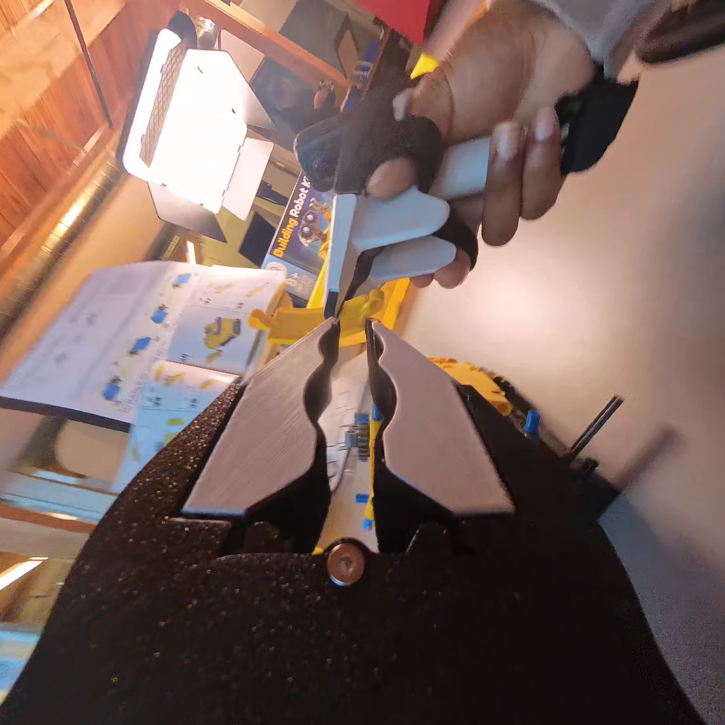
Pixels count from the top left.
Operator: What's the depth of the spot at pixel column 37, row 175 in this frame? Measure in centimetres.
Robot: 312.8
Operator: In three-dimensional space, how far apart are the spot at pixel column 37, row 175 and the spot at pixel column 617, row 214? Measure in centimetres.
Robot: 478.4
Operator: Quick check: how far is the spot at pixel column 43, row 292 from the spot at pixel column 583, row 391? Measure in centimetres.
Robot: 396.0
